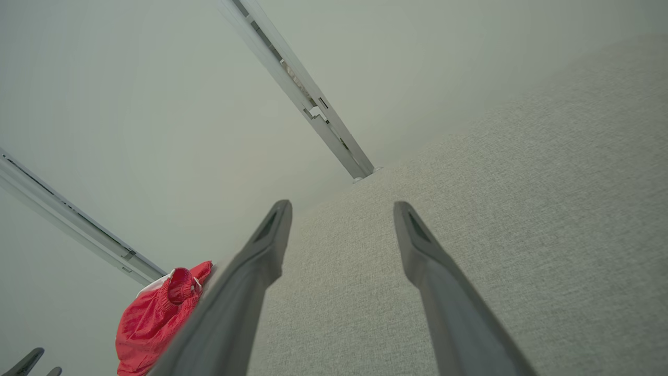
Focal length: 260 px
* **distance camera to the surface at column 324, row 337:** 25.4 centimetres
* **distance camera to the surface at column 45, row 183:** 85.9 centimetres
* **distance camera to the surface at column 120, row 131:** 77.1 centimetres
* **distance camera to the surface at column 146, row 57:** 66.3 centimetres
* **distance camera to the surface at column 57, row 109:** 71.1 centimetres
